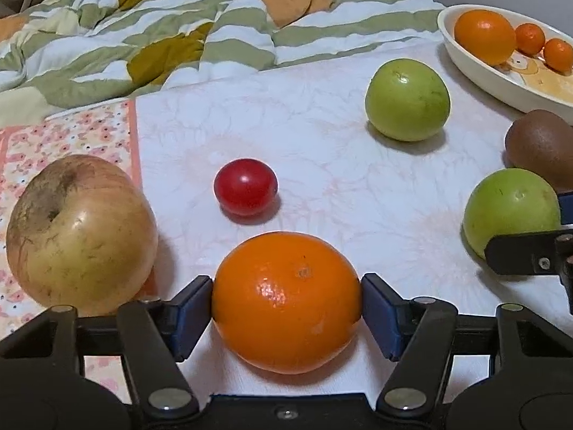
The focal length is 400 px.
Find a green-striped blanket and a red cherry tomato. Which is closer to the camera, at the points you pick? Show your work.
Green-striped blanket: at (99, 41), depth ≈ 71.3 cm
Red cherry tomato: at (245, 183), depth ≈ 20.2 cm
Compare the depths: 20.2 < 71.3
Closer: red cherry tomato
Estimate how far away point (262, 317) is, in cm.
12.9
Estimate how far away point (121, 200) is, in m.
0.152
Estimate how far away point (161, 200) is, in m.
0.223
